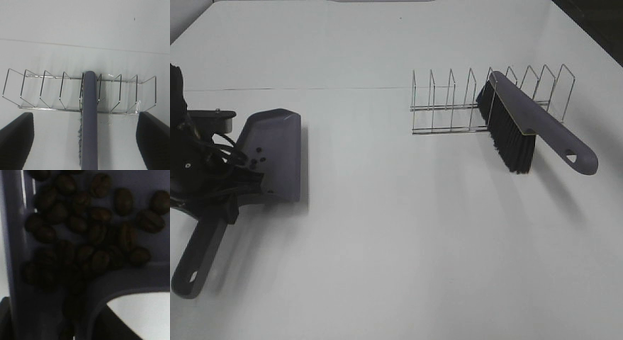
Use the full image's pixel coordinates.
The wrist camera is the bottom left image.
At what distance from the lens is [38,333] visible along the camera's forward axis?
13.9 centimetres

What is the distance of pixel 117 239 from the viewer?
0.14m

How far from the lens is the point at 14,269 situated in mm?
131

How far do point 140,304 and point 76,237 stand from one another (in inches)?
2.35

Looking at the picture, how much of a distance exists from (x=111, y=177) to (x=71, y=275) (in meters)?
0.05

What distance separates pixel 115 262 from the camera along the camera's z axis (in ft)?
0.44

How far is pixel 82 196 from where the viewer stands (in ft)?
0.42

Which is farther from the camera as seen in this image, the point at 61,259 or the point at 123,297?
the point at 123,297

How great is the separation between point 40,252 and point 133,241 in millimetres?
45

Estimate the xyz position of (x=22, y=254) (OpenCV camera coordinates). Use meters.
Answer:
(-0.030, 0.000, 0.130)

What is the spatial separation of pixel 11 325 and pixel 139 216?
7.7 centimetres

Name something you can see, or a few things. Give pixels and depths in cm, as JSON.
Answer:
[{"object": "coffee beans", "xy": [90, 229], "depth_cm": 13.1}]

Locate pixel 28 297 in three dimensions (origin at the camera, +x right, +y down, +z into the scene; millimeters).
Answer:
(-28, 21, 134)

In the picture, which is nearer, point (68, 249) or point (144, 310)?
point (68, 249)

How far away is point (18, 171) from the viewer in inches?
4.84

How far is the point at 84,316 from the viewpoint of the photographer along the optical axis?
138 millimetres

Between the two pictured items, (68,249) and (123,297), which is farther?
(123,297)

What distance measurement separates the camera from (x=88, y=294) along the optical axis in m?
0.13
